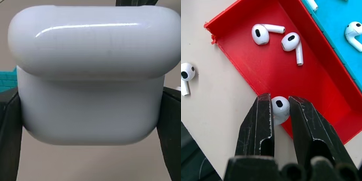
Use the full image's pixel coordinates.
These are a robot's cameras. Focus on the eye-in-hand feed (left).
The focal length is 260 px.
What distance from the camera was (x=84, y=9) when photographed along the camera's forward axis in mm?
71

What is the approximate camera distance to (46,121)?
0.283 feet

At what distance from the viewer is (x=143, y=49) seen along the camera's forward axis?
0.068 meters

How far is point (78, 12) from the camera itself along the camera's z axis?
7.0 cm

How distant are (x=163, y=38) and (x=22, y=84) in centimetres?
4.5

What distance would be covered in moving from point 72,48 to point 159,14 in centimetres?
2.5

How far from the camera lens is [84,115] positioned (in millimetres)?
86

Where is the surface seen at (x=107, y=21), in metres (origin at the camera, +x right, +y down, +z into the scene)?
(0.004, -0.018, 0.069)

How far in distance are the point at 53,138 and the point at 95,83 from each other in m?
0.025

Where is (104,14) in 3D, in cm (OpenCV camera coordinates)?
(0.3, -2.0, 7.0)

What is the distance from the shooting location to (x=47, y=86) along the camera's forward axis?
8.1 centimetres

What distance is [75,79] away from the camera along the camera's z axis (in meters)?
0.074

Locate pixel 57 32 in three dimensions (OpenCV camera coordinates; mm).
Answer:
(-9, -15, 66)

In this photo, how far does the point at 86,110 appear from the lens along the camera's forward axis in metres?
0.085

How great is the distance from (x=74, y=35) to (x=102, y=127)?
0.116 ft

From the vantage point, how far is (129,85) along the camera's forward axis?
84mm
